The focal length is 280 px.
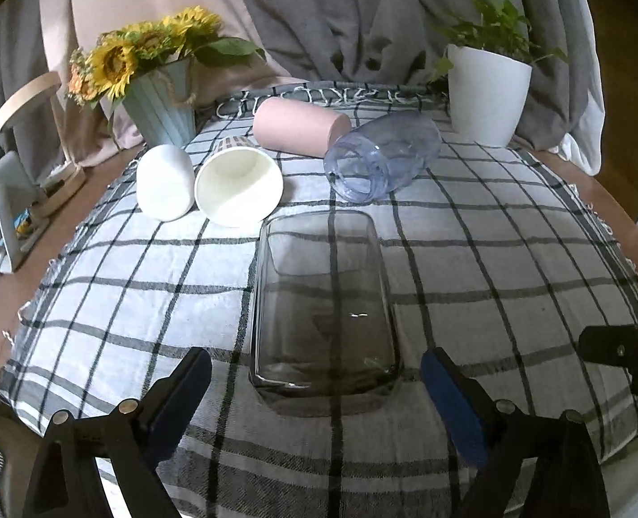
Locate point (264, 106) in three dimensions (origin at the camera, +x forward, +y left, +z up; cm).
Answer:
(30.3, 6.7, 19.2)

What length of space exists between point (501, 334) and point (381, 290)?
8.8 cm

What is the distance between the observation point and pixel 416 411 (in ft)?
0.397

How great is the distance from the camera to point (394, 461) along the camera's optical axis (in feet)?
0.339

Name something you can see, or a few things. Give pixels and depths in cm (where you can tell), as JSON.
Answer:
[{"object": "clear glass cup", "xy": [325, 306]}, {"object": "paper cup", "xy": [240, 185], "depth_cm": 22.7}, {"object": "checked cloth", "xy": [476, 261], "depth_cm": 19.0}, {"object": "white plant pot", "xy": [487, 95], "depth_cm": 29.5}, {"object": "pink cup", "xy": [299, 126], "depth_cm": 29.1}, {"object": "sunflower vase", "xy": [162, 104], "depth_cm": 35.7}]

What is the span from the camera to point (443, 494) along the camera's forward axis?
86 millimetres

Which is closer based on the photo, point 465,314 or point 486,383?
point 486,383

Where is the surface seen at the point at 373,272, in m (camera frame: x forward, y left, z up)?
(0.190, -0.038, -0.009)

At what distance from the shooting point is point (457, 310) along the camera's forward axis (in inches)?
6.36

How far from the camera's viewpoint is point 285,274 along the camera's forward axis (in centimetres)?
19.5

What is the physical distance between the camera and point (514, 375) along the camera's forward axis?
0.406 feet

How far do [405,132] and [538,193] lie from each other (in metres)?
0.197

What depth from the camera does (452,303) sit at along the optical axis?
16.6 centimetres

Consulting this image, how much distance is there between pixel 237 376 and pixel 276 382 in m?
0.023

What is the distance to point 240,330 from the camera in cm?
16.5

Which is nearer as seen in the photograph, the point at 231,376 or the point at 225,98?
the point at 231,376

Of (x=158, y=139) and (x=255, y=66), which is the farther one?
(x=255, y=66)

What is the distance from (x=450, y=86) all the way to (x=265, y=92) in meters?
0.358
